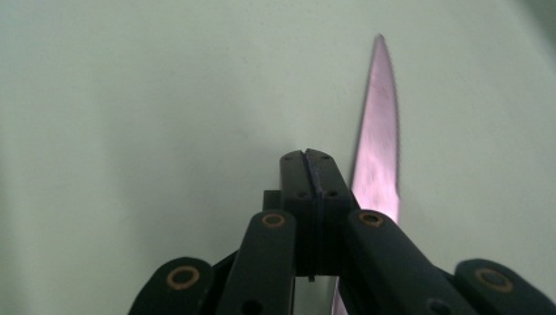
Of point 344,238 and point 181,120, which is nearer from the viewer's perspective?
point 344,238

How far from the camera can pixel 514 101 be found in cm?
11.6

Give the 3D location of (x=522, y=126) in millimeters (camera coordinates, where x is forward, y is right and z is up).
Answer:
(114, 99, 12)

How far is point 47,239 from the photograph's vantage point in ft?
0.437

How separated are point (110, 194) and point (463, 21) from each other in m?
0.177

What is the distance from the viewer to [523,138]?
0.373 feet

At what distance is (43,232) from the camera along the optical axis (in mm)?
134

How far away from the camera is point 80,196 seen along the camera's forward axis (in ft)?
0.442

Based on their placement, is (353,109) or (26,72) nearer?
(353,109)

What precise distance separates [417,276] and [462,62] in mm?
107

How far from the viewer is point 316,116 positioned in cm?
12.6

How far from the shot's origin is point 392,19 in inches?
5.04

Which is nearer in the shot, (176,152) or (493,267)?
(493,267)

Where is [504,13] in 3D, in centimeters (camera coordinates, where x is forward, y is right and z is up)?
(12.2, 9.8, 6.2)

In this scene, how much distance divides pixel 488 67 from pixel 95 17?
19.3 cm

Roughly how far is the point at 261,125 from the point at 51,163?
4.19 inches

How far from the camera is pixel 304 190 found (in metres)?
0.079

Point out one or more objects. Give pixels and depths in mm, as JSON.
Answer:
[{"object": "green tray", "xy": [131, 99], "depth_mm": 140}]
